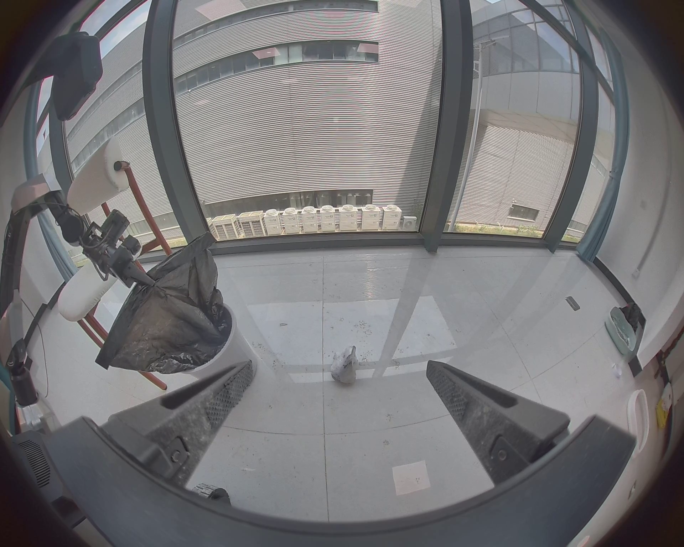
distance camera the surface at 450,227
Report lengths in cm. 115.1
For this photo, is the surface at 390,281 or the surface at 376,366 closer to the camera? surface at 376,366
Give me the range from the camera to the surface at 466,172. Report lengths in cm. 90.6
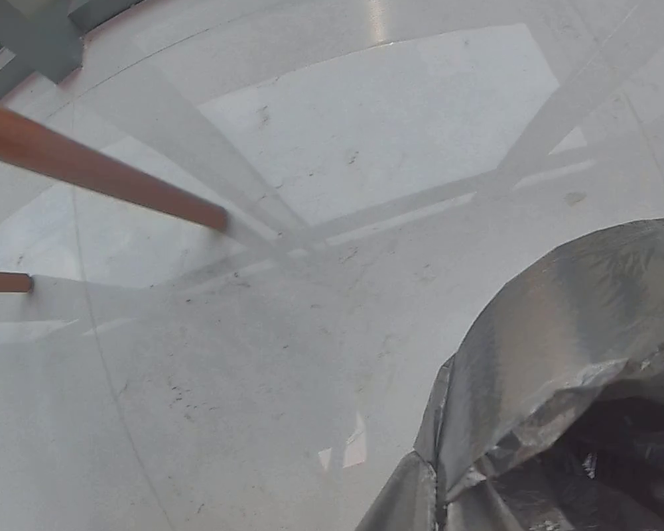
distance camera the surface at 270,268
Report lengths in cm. 40.4
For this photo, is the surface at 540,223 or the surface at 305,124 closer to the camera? surface at 540,223
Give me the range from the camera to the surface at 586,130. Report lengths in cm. 36.9
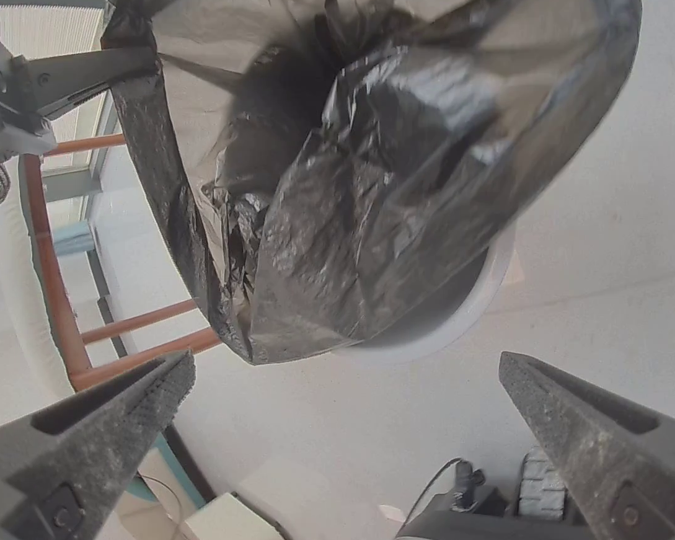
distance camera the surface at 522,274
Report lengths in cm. 35.0
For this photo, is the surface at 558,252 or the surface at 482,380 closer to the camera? surface at 558,252
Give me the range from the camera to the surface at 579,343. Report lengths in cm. 32.9
